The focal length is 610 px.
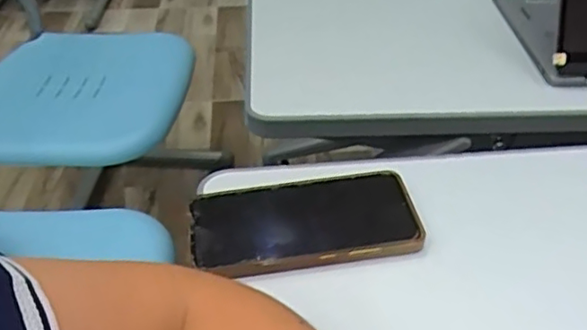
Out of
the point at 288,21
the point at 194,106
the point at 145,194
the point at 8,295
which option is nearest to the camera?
the point at 8,295

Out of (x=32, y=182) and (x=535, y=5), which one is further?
(x=32, y=182)

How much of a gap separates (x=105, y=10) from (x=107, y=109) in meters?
0.849

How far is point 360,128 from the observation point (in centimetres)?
53.5

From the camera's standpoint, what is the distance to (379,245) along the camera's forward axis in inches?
16.05

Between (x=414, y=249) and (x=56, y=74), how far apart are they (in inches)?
35.04

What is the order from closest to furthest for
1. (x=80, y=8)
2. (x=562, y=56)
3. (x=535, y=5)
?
(x=562, y=56) → (x=535, y=5) → (x=80, y=8)

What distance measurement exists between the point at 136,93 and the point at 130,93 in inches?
0.49

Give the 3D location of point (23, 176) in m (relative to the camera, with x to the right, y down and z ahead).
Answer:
(-0.624, 0.026, 1.403)

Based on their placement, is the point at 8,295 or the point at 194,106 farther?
the point at 194,106

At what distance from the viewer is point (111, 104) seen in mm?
1147

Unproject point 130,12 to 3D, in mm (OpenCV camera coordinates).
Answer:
(-503, -472, 1857)

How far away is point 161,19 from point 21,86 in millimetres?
827

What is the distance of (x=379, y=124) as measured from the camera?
53.3cm

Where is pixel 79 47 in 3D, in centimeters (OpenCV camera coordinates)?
(-39.6, -21.8, 111.4)

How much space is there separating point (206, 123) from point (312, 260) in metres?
1.190

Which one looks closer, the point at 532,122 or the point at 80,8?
the point at 532,122

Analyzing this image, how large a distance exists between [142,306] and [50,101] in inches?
36.24

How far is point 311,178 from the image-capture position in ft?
1.527

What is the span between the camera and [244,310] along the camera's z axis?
0.288m

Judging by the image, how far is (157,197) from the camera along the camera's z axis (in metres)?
1.391

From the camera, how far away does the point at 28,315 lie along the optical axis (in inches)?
8.98

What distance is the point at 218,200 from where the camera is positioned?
45.0 centimetres
